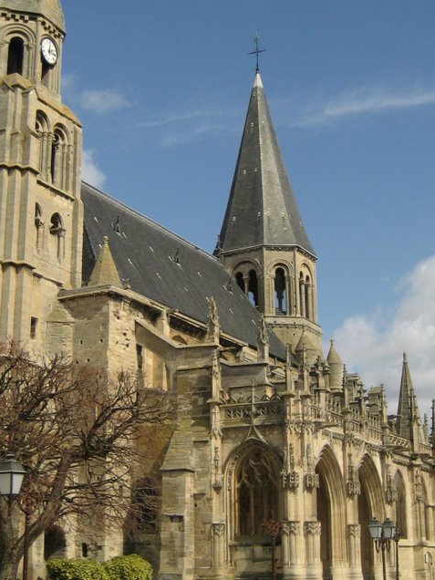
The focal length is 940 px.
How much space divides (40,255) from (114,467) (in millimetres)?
10319

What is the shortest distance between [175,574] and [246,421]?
6.01 metres

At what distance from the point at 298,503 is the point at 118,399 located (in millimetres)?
8697

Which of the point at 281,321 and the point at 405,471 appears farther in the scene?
the point at 281,321

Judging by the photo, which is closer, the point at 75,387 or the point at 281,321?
the point at 75,387

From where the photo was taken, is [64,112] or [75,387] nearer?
[75,387]

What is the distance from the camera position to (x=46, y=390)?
27886 millimetres

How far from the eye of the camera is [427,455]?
158 feet

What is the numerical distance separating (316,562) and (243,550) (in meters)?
2.61

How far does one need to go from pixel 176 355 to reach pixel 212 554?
28.2ft

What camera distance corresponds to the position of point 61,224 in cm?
3985

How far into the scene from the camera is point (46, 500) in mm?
22736

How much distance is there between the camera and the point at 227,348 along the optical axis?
153 ft

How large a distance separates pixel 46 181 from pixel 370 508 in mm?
19813

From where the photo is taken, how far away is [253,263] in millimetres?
61537

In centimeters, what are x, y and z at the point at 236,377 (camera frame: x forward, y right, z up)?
(3991, 81, -368)

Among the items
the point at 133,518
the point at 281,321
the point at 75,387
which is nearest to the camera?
the point at 75,387

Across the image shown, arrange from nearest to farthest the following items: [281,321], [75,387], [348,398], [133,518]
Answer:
1. [75,387]
2. [133,518]
3. [348,398]
4. [281,321]

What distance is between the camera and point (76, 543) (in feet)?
115

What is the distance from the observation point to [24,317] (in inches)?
1421

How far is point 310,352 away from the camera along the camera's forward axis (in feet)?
198

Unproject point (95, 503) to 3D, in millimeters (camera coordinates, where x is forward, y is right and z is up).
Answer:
(26317, -3416, -5969)

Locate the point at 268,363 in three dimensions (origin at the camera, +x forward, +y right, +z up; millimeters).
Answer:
(39591, 2137, -3076)
